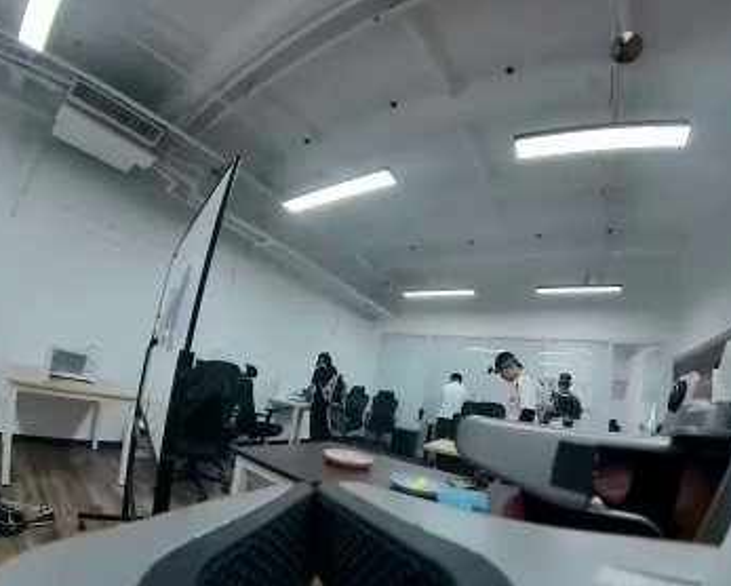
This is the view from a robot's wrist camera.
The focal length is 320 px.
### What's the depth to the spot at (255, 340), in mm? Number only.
4078

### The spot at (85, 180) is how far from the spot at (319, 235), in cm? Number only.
333.8

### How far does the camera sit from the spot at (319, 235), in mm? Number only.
5071

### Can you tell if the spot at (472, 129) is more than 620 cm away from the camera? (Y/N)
N

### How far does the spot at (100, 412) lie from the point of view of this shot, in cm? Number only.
224.9

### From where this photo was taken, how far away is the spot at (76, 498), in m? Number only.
1.272

